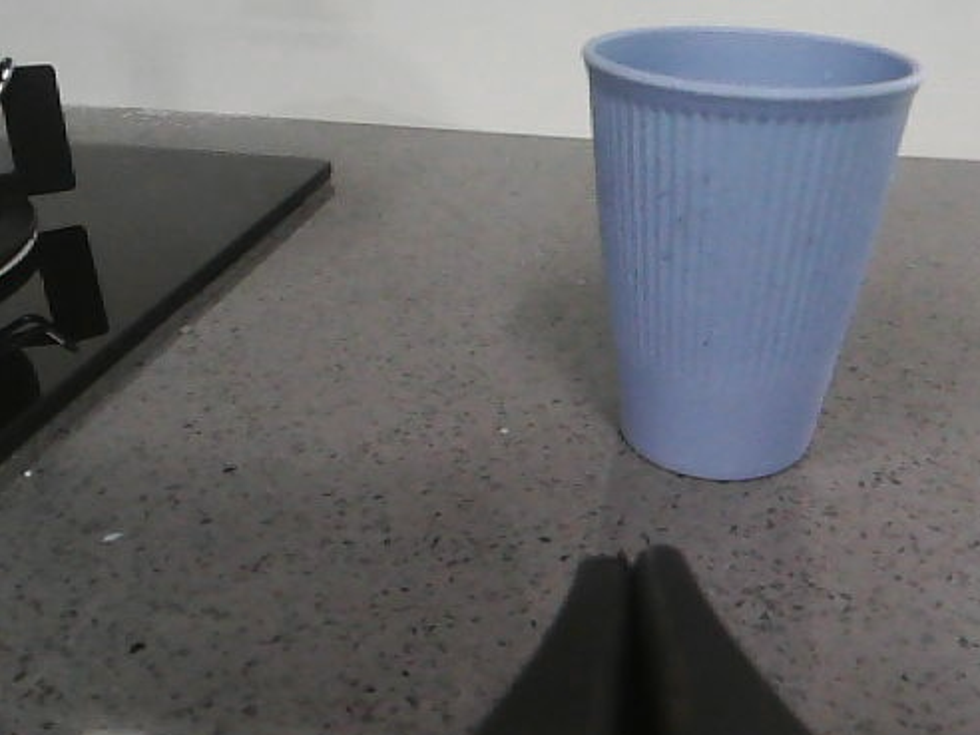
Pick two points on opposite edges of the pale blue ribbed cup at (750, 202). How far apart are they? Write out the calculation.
True size ≈ 12.6 cm
Opposite edges: (750, 28), (750, 479)
Size in the image = 479 − 28 = 451 px
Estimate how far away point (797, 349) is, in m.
0.244
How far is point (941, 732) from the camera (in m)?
0.194
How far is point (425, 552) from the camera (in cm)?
23.3
